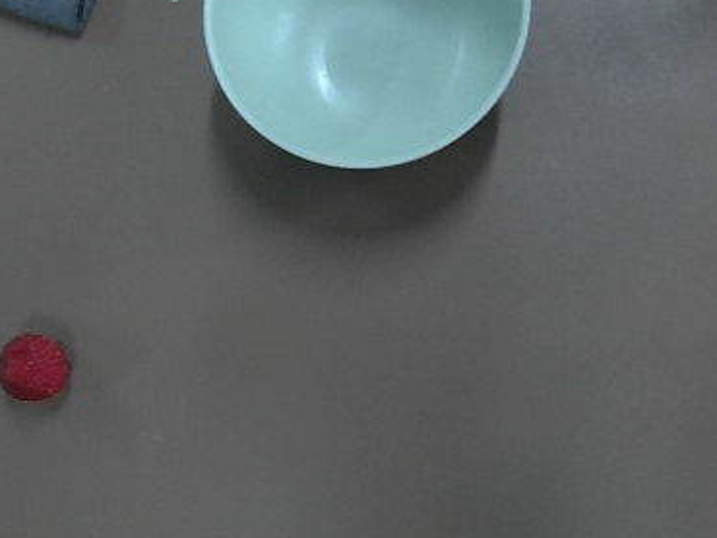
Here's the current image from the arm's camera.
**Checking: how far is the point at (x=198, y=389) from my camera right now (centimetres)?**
Its depth is about 41.6 cm.

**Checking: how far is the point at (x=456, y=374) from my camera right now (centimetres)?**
Its depth is about 40.1 cm.

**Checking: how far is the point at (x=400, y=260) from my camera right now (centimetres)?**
Its depth is about 40.8 cm.

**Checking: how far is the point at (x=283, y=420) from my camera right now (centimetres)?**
Its depth is about 40.9 cm.

